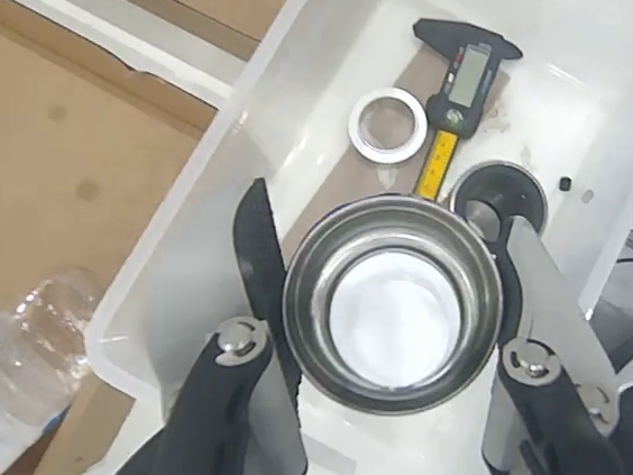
the dark cylindrical bearing or the caliper nearer to camera
Tell me briefly.
Answer:
The dark cylindrical bearing, it seems.
Please check if the steel sleeve's width goes beyond 8.9 centimeters.
Answer:
Nope.
